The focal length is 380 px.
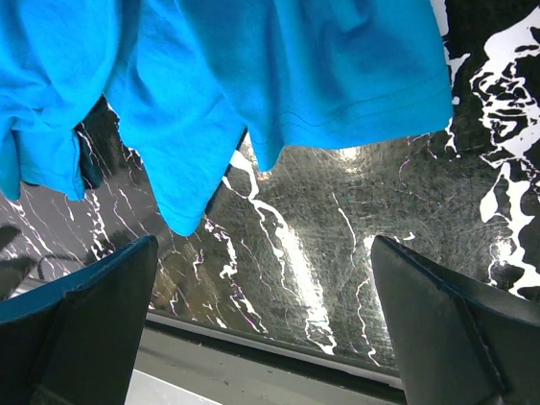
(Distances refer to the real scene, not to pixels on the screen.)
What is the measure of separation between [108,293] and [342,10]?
120mm

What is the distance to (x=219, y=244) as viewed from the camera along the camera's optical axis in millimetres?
270

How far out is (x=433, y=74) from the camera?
13.2 cm

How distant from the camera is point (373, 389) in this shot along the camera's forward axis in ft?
0.96

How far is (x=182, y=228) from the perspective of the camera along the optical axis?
25.6cm

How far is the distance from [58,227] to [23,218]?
0.07 meters

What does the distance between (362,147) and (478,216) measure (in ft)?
0.19

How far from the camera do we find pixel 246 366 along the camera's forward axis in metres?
0.37

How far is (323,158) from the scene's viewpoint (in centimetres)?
18.5

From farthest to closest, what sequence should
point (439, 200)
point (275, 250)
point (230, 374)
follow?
point (230, 374), point (275, 250), point (439, 200)

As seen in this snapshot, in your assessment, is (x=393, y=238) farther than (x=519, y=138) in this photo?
Yes

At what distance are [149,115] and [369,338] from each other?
0.20m

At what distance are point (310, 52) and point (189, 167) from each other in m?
0.11

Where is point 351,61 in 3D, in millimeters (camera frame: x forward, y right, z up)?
(140, 31, 53)

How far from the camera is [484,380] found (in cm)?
7.4

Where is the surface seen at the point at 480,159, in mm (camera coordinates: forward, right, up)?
(150, 84, 17)

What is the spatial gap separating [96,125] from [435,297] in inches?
9.43

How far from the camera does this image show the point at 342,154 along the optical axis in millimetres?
178

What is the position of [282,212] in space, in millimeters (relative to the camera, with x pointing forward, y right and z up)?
(220, 7, -6)

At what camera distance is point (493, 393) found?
0.234 feet

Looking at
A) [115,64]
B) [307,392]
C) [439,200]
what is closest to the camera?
[439,200]

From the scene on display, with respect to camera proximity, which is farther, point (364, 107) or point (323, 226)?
point (323, 226)

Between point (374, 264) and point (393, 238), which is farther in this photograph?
point (393, 238)
